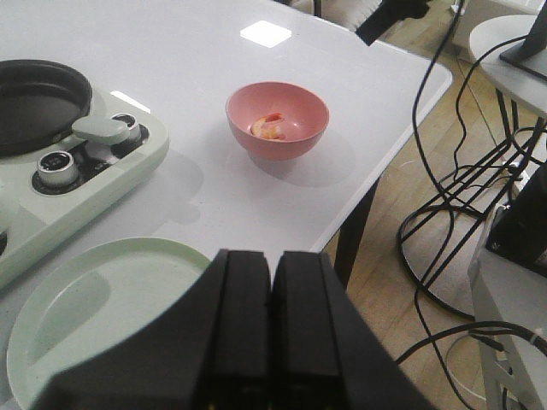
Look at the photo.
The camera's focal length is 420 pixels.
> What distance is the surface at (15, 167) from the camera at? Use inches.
16.6
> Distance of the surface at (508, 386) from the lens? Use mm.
464
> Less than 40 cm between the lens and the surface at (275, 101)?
no
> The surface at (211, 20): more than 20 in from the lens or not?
yes
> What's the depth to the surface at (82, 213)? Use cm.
41.0
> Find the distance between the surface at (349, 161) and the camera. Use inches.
22.6
